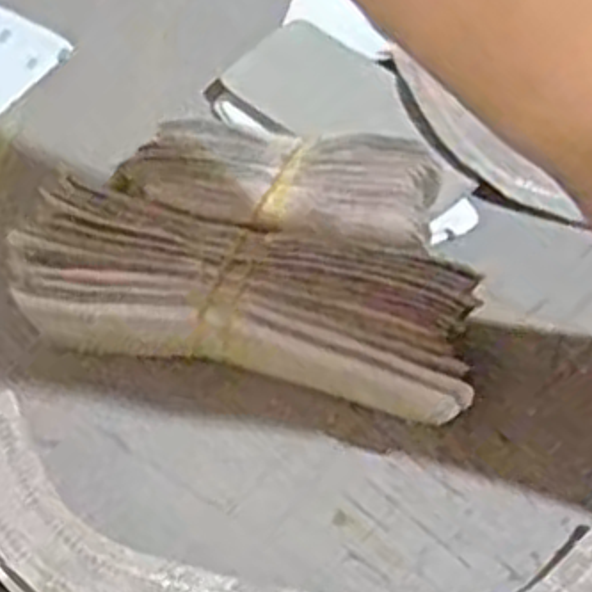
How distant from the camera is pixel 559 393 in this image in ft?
1.248

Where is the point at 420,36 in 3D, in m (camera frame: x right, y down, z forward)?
(0.027, -0.058, 0.275)

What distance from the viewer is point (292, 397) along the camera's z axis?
0.373 meters

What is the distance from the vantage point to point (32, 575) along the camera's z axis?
32.0 centimetres

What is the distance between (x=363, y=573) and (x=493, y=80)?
14.4 cm

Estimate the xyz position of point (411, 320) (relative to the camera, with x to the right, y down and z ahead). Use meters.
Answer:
(0.035, 0.008, 0.362)

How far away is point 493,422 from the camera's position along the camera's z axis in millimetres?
373

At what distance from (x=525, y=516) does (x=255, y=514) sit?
3.19 inches

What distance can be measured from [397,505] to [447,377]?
1.65 inches

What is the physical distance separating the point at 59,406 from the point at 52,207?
2.57 inches

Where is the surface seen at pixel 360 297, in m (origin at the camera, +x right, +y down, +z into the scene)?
(0.020, 0.001, 0.367)

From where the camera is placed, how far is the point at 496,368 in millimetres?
383

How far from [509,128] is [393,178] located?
11.1 cm

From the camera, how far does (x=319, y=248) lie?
1.241ft

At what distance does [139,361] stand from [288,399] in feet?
0.167

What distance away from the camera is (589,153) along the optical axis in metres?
0.287

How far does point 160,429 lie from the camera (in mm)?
368

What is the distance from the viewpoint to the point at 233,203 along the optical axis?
0.388 meters
